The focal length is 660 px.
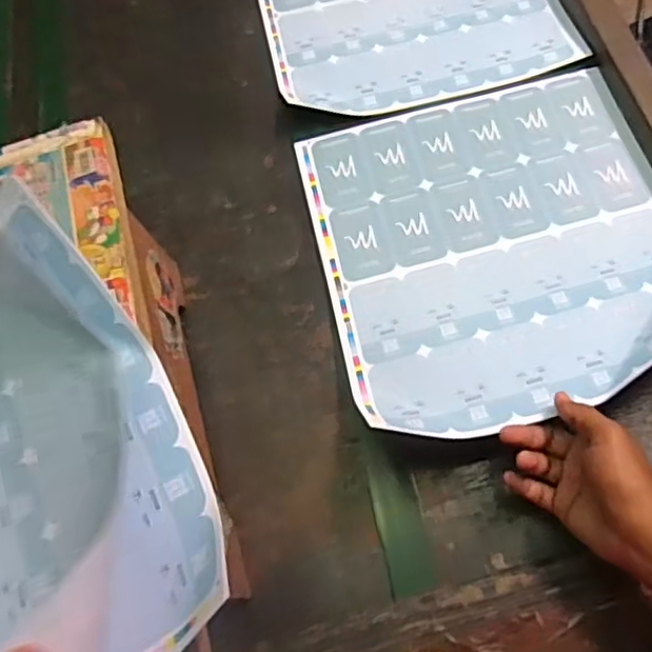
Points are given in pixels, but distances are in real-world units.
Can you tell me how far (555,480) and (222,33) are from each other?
0.667m

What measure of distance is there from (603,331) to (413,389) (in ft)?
0.585

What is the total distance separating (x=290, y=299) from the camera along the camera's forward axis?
681 mm

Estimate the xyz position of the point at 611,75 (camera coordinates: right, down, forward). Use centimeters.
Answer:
(32.2, -28.3, 69.4)

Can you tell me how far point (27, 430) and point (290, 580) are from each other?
9.05 inches

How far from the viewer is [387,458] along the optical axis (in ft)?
1.934

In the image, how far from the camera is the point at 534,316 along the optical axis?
59.4cm

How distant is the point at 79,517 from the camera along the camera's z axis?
0.468 m

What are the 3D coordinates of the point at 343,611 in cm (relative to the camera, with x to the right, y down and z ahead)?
(1.8, 22.6, 54.4)

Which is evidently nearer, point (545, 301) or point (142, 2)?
point (545, 301)

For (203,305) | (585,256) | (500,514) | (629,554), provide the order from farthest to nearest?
(203,305) → (585,256) → (500,514) → (629,554)

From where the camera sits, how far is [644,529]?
1.404 ft

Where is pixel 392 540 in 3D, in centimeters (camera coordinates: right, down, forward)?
(5.9, 17.9, 56.2)

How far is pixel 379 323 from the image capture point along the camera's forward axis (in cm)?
63.0

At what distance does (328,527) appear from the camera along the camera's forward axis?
579 millimetres

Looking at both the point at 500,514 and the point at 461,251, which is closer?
the point at 500,514

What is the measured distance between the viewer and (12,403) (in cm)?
51.9

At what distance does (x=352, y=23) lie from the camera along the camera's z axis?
0.822 meters

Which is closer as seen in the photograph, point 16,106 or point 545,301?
point 545,301

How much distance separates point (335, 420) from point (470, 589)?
0.183 metres

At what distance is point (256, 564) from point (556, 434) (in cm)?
27.0

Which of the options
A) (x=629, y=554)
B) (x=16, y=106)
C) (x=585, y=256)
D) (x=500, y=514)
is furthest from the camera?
(x=16, y=106)

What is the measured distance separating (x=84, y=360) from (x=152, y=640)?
18.3 centimetres
